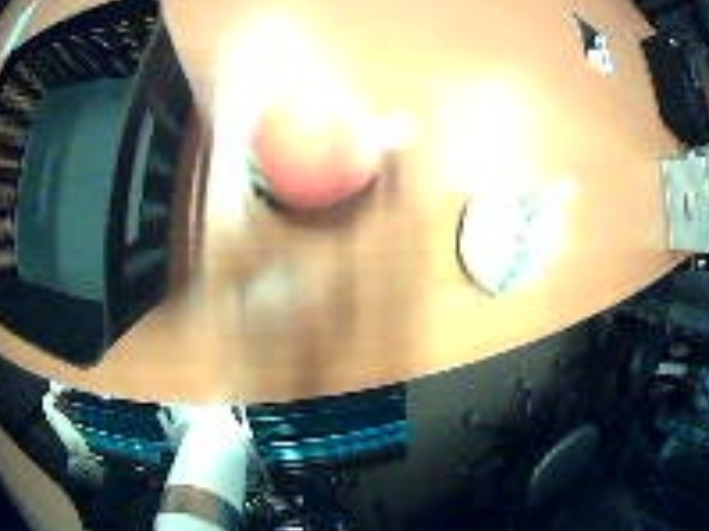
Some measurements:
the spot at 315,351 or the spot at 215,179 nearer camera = spot at 215,179
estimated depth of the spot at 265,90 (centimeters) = 27
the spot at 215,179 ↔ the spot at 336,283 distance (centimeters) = 18
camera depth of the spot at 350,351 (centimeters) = 34
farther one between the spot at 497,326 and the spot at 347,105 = spot at 497,326
